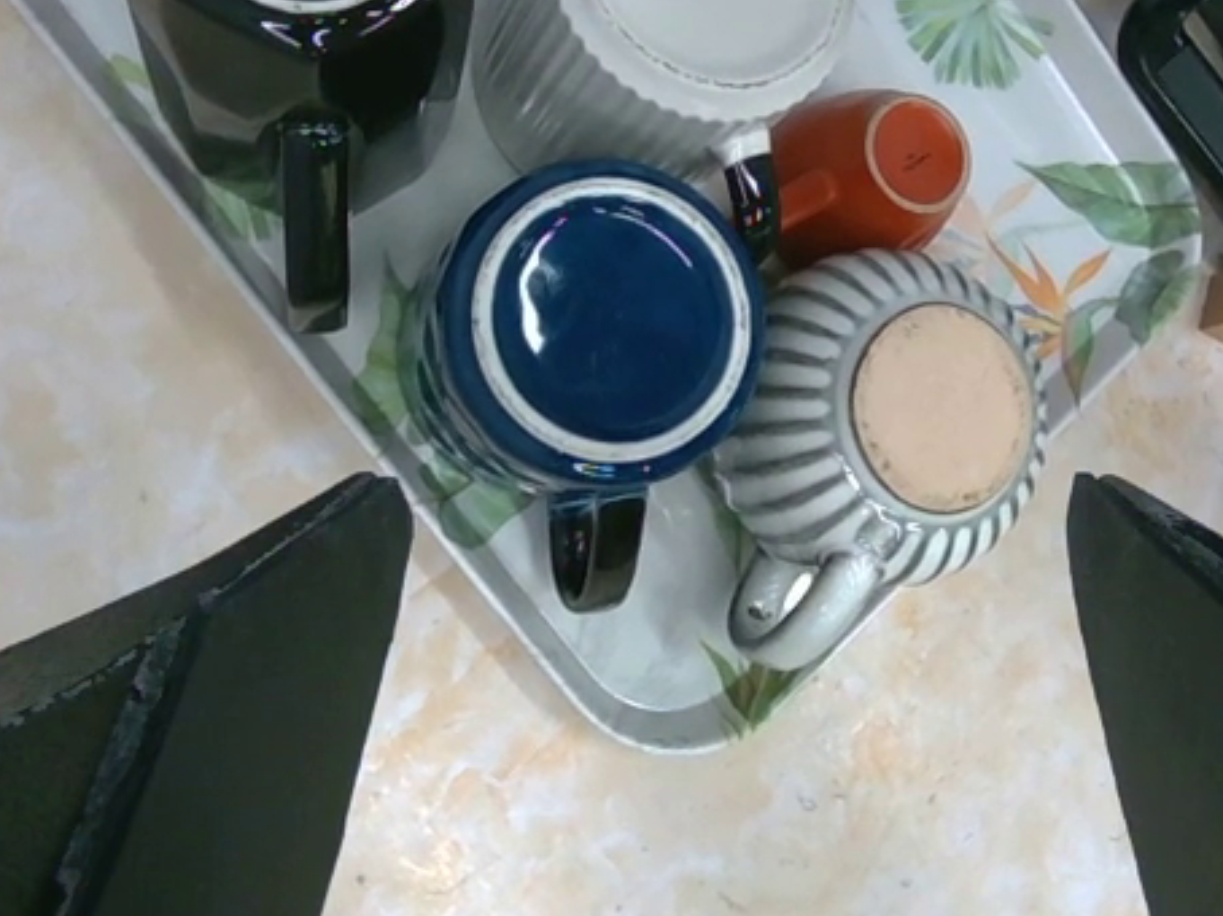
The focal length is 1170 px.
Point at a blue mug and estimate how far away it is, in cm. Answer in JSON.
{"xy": [610, 316], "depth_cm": 28.5}
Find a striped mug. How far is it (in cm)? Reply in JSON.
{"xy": [936, 410], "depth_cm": 32.2}
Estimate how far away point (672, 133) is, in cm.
30.0
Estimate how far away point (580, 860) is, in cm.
35.3
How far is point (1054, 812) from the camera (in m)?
0.416
